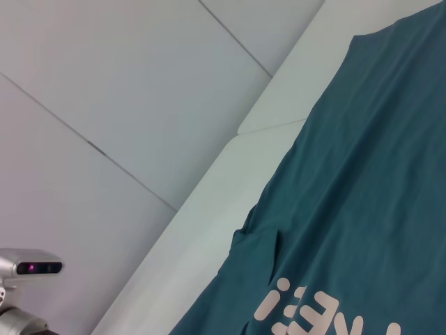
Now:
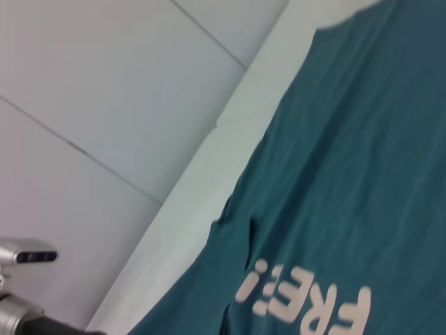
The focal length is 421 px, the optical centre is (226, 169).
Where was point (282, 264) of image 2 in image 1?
[305, 286]
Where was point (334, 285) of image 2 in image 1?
[360, 317]
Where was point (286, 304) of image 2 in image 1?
[307, 330]
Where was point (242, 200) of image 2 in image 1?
[266, 211]
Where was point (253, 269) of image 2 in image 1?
[274, 287]
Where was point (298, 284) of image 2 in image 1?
[321, 310]
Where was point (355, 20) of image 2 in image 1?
[397, 30]
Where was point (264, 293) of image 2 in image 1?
[284, 315]
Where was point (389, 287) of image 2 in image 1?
[421, 327]
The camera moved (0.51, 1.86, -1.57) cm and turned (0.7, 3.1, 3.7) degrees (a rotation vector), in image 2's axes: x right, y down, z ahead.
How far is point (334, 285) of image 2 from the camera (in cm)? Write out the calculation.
Same point in image 1: (360, 317)
Lens distortion: small
Without the rotation = (360, 317) rotated by (-0.7, -3.1, -3.7) degrees = (345, 312)
Shift in y = 312 − 285 = 27 px
Pixels from centre = 312 − 169 = 143 px
Depth = (focal length × move down − pixels from centre × move ahead) ÷ shift = (421 × 1.86 − 143 × (-1.57)) ÷ 27 = (783.06 − (-224.51)) ÷ 27 = 1007.57 ÷ 27 = 37.3 cm
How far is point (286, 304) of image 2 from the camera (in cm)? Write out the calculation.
Same point in image 1: (307, 330)
Lens distortion: small
Without the rotation = (307, 330) rotated by (-0.7, -3.1, -3.7) degrees = (294, 330)
Shift in y = 330 − 304 = 26 px
Pixels from centre = 330 − 169 = 161 px
Depth = (focal length × move down − pixels from centre × move ahead) ÷ shift = (421 × 1.86 − 161 × (-1.57)) ÷ 26 = (783.06 − (-252.77)) ÷ 26 = 1035.83 ÷ 26 = 39.8 cm
